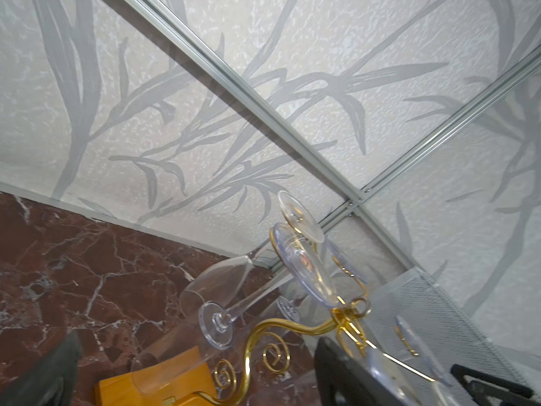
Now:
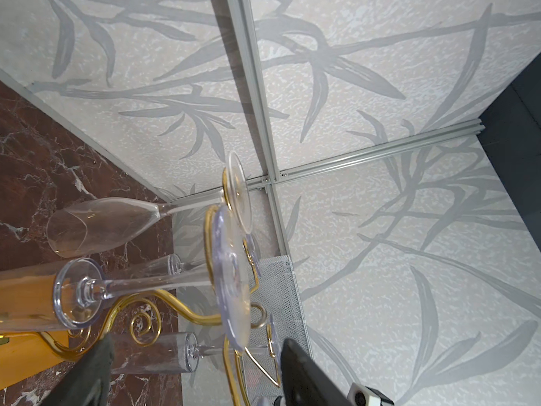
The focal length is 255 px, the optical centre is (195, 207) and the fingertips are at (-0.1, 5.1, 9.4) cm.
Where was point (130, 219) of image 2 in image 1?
[230, 275]
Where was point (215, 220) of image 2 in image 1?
[274, 234]
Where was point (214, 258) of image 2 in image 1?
[285, 260]
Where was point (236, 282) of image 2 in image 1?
[309, 267]
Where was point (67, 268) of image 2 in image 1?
[202, 312]
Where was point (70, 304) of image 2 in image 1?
[211, 333]
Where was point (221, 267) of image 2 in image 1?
[290, 258]
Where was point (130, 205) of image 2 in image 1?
[227, 266]
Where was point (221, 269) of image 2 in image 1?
[290, 259]
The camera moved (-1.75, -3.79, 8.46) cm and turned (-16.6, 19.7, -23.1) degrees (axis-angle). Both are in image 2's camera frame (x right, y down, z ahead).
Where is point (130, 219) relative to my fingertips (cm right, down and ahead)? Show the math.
In image 1: (230, 275)
Lens distortion: small, but non-square pixels can throw off triangulation
Estimated depth ≈ 26.0 cm
Right of the camera = (x - centre x) · depth / focal length = (130 - 195) · 26.0 / 255 = -6.6 cm
Down from the camera = (y - centre y) · depth / focal length = (219 - 207) · 26.0 / 255 = 1.2 cm
Offset = (right, down, depth) - fingertips = (-6.6, 1.2, 26.0) - (-0.1, 5.1, 9.4) = (-6.5, -3.9, 16.6) cm
Between the fingers? no
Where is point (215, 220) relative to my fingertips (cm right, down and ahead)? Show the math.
In image 1: (274, 234)
Lens distortion: small
Without the rotation = (274, 234) rotated by (16.6, -19.7, 23.1) degrees = (184, 172)
Parallax in y = 172 - 220 = -48 px
Pixels from centre = 172 - 207 = -35 px
Depth = (focal length · move down - pixels from centre · move ahead) / parallax = (255 · (-3.79) - (-35) · 8.46) / (-48) = (-966.45 - (-296.1)) / (-48) = -670.35 / (-48) = 14.0 cm
Right of the camera = (x - centre x) · depth / focal length = (215 - 195) · 14.0 / 255 = 1.1 cm
Down from the camera = (y - centre y) · depth / focal length = (220 - 207) · 14.0 / 255 = 0.7 cm
Offset = (right, down, depth) - fingertips = (1.1, 0.7, 14.0) - (-0.1, 5.1, 9.4) = (1.2, -4.4, 4.6) cm
Between the fingers? no
